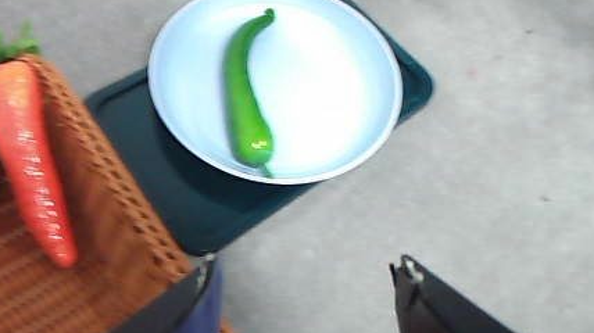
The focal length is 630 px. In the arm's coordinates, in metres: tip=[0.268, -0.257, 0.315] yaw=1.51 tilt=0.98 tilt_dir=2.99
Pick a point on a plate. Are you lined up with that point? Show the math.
Plate: pixel (350, 38)
Spot straight below the gripper: below the image
Error right in the image ≈ 0.072 m
Error up in the image ≈ 0.351 m
Image right, in the arm's axes = (cos(yaw), sin(yaw)) = (cos(1.51), sin(1.51)) = (0.061, 0.998)
Image up, in the arm's axes = (-sin(yaw), cos(yaw)) = (-0.998, 0.061)
Move = error right * image right + error up * image up = 0.072 * (0.061, 0.998) + 0.351 * (-0.998, 0.061) = (-0.346, 0.093) m
Target = tip + move = (0.268, -0.257) + (-0.346, 0.093) = (-0.078, -0.164) m
Length of the move = sqrt((-0.346)^2 + 0.093^2) = 0.358 m
Lined up (within 0.02 m)? 0.358 >= 0.02, so no
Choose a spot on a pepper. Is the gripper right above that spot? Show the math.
Pepper: pixel (243, 88)
Spot straight below the gripper: below the image
Error right in the image ≈ -0.020 m
Error up in the image ≈ 0.271 m
Image right, in the arm's axes = (cos(yaw), sin(yaw)) = (cos(1.51), sin(1.51)) = (0.061, 0.998)
Image up, in the arm's axes = (-sin(yaw), cos(yaw)) = (-0.998, 0.061)
Move = error right * image right + error up * image up = -0.020 * (0.061, 0.998) + 0.271 * (-0.998, 0.061) = (-0.272, -0.003) m
Target = tip + move = (0.268, -0.257) + (-0.272, -0.003) = (-0.004, -0.260) m
Length of the move = sqrt((-0.272)^2 + (-0.003)^2) = 0.272 m
Lined up (within 0.02 m)? 0.272 >= 0.02, so no
